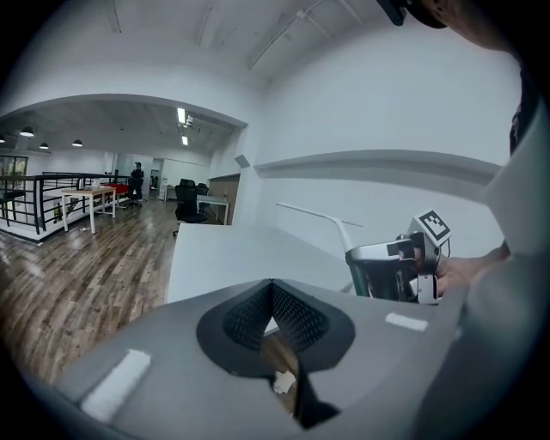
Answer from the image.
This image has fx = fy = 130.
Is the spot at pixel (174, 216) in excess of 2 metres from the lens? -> yes
